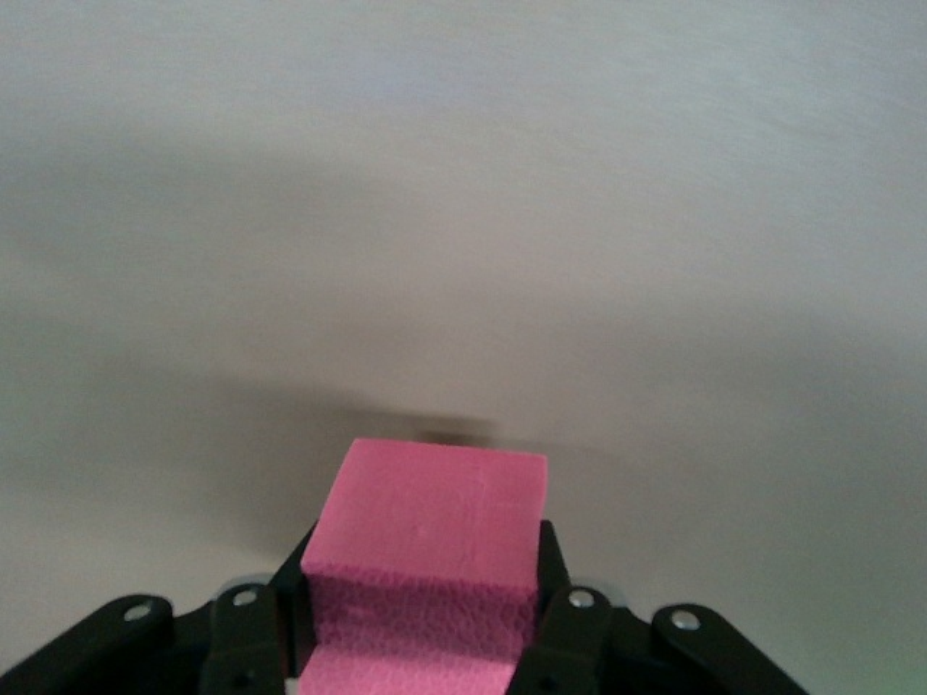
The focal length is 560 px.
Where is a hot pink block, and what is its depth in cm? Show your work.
Location: (420, 561)
Edge pixels: (302, 563), (535, 582)
Apparent span = √((535 - 302)² + (582 - 563)²) = 234 px
Real span ≈ 5.3 cm
Depth = focal length · real span / apparent span = 560 · 5.3 / 234 = 12.7 cm
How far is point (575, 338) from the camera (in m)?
0.191
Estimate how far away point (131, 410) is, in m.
0.204
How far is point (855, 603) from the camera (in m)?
0.231
